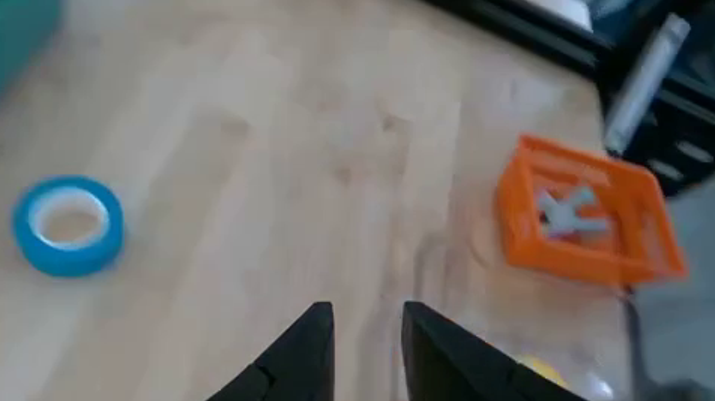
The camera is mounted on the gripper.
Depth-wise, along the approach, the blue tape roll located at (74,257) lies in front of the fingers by 17.2 cm.
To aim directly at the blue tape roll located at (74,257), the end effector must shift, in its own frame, down.
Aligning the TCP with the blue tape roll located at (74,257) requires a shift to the left.
